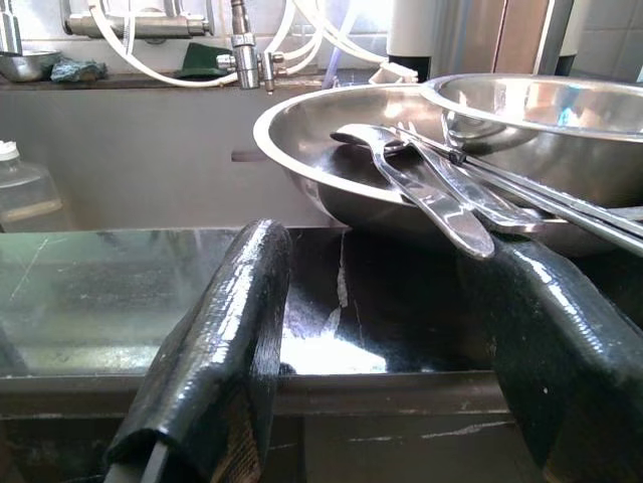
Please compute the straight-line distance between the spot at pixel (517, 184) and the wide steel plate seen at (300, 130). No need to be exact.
0.12 meters
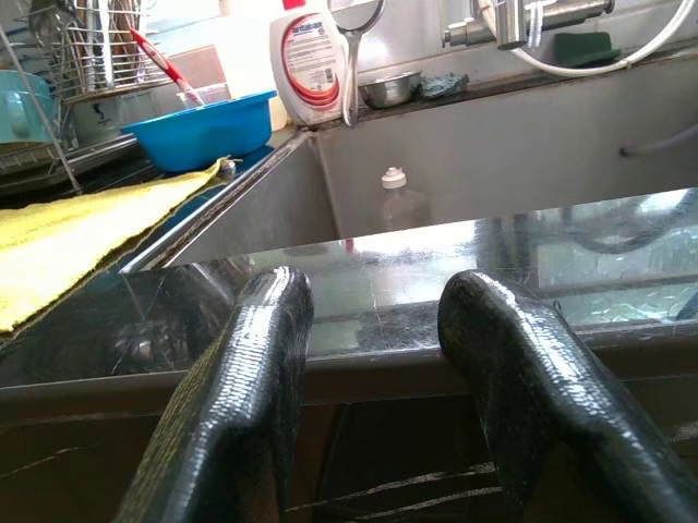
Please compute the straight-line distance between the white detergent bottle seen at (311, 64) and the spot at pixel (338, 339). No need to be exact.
0.50 meters
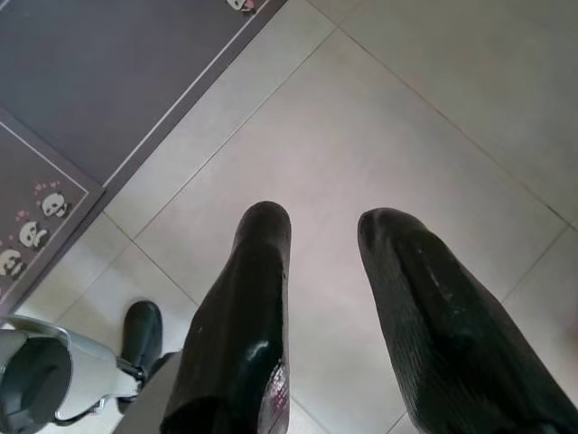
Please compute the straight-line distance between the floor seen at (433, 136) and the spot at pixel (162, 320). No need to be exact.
0.62 meters
